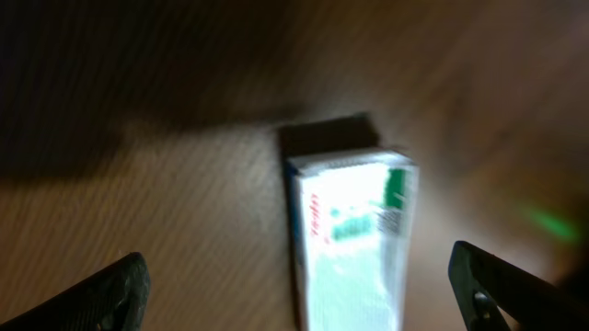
camera proximity the spot at pixel (x=190, y=279) vs the spot at pixel (x=465, y=199) ... the spot at pixel (x=190, y=279)
closest to lens, the spot at pixel (x=506, y=152) or the spot at pixel (x=114, y=142) ... the spot at pixel (x=114, y=142)
farther one between the spot at pixel (x=339, y=155) and the spot at pixel (x=498, y=249) ... the spot at pixel (x=498, y=249)
the spot at pixel (x=497, y=57) observed depth ... 14.5 centimetres
Euclidean distance the spot at pixel (x=190, y=279) to the spot at pixel (x=339, y=155) ... 9.7 centimetres
